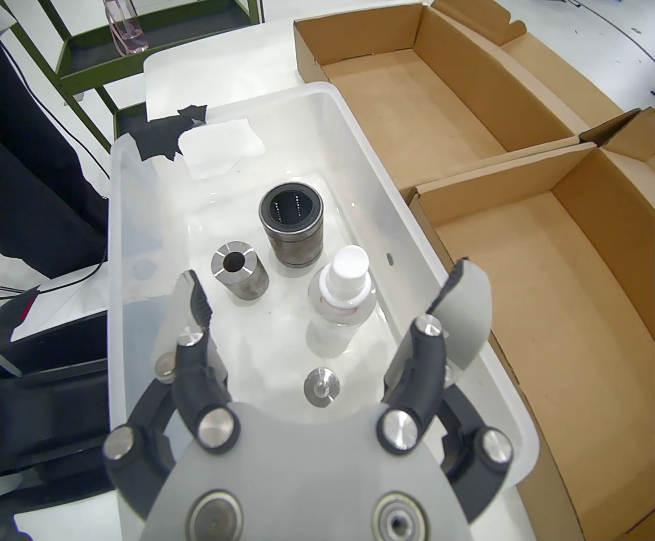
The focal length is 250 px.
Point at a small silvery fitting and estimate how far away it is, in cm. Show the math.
Position in the image: (237, 267)
Opposite edges: (218, 249), (265, 289)
Apparent size = √((265 − 218)² + (289 − 249)²) = 62 px
Real size ≈ 5.6 cm
Depth = focal length × real size ÷ apparent size = 250 × 5.6 ÷ 62 = 22.6 cm
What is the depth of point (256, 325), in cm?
23.2
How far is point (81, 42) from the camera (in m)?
0.84
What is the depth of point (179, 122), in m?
0.20
